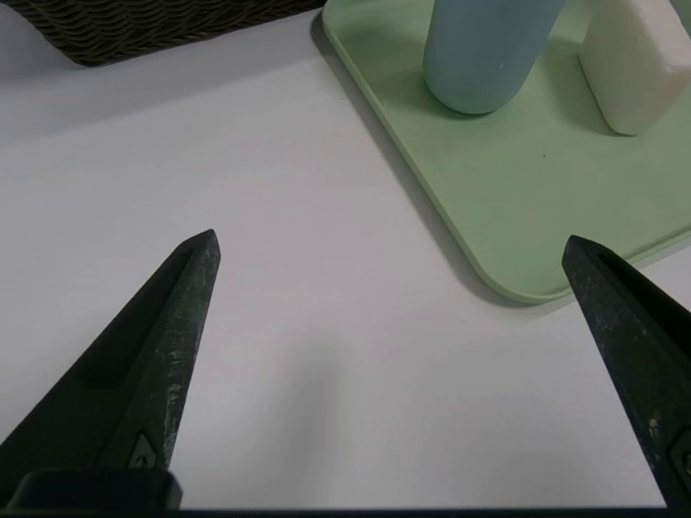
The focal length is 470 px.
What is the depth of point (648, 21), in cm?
26.6
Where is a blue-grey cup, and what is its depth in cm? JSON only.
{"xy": [486, 33], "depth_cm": 24.6}
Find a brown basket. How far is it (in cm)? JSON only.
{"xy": [103, 31], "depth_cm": 28.2}
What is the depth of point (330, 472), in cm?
20.5
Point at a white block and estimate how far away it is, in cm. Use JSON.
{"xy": [640, 56], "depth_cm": 27.0}
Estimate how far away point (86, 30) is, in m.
0.28
